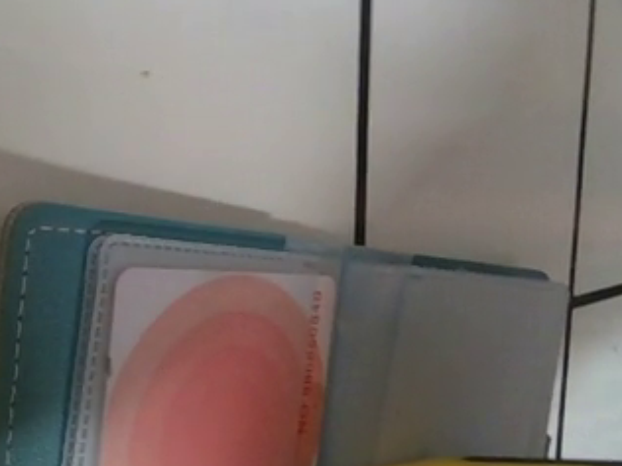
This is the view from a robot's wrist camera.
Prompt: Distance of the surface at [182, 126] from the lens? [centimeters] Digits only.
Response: 13.0

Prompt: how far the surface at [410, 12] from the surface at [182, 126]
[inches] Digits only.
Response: 2.6

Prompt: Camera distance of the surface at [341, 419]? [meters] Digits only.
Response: 0.154

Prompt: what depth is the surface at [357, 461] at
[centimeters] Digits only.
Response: 15.9

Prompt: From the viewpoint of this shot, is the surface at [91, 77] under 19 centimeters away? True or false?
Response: true

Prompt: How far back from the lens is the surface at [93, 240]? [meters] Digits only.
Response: 0.107

